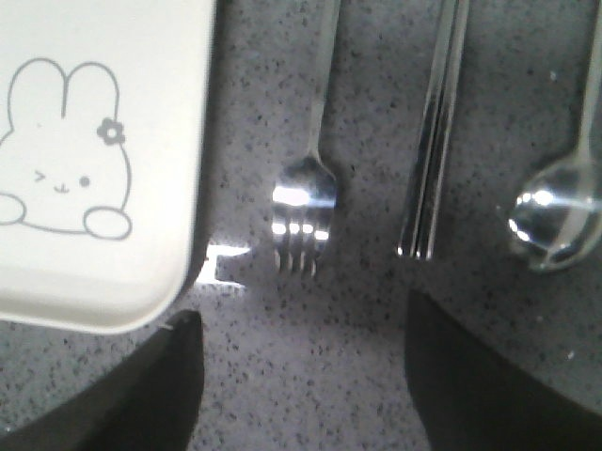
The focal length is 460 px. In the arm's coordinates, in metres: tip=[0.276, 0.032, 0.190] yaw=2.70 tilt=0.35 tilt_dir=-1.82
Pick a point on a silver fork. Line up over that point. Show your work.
Silver fork: pixel (304, 194)
Spot straight below the gripper: (321, 286)
Offset right in the picture ≈ -0.006 m
Offset up in the picture ≈ 0.039 m
Picture right, in the arm's axes = (cos(yaw), sin(yaw)) = (cos(2.70), sin(2.70)) = (-0.904, 0.427)
Picture up, in the arm's axes = (-sin(yaw), cos(yaw)) = (-0.427, -0.904)
Move = offset right × picture right + offset up × picture up = -0.006 × (-0.904, 0.427) + 0.039 × (-0.427, -0.904) = (-0.011, -0.038) m
Goal = tip + move = (0.276, 0.032) + (-0.011, -0.038) = (0.265, -0.006) m
Length of the move = √((-0.011)² + (-0.038)²) = 0.040 m
Lined up before moving (within 0.02 m)? 0.040 ≥ 0.02, so no
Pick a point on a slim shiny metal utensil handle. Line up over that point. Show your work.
Slim shiny metal utensil handle: pixel (326, 38)
Spot straight below the gripper: (321, 286)
Offset right in the picture ≈ 0.005 m
Offset up in the picture ≈ 0.103 m
Picture right, in the arm's axes = (cos(yaw), sin(yaw)) = (cos(2.70), sin(2.70)) = (-0.904, 0.427)
Picture up, in the arm's axes = (-sin(yaw), cos(yaw)) = (-0.427, -0.904)
Move = offset right × picture right + offset up × picture up = 0.005 × (-0.904, 0.427) + 0.103 × (-0.427, -0.904) = (-0.049, -0.091) m
Goal = tip + move = (0.276, 0.032) + (-0.049, -0.091) = (0.227, -0.059) m
Length of the move = √((-0.049)² + (-0.091)²) = 0.103 m
Lined up before moving (within 0.02 m)? 0.103 ≥ 0.02, so no
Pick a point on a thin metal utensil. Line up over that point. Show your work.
Thin metal utensil: pixel (423, 201)
Spot straight below the gripper: (321, 286)
Offset right in the picture ≈ 0.043 m
Offset up in the picture ≈ 0.035 m
Picture right, in the arm's axes = (cos(yaw), sin(yaw)) = (cos(2.70), sin(2.70)) = (-0.904, 0.427)
Picture up, in the arm's axes = (-sin(yaw), cos(yaw)) = (-0.427, -0.904)
Move = offset right × picture right + offset up × picture up = 0.043 × (-0.904, 0.427) + 0.035 × (-0.427, -0.904) = (-0.054, -0.013) m
Goal = tip + move = (0.276, 0.032) + (-0.054, -0.013) = (0.222, 0.019) m
Length of the move = √((-0.054)² + (-0.013)²) = 0.056 m
Lined up before moving (within 0.02 m)? 0.056 ≥ 0.02, so no
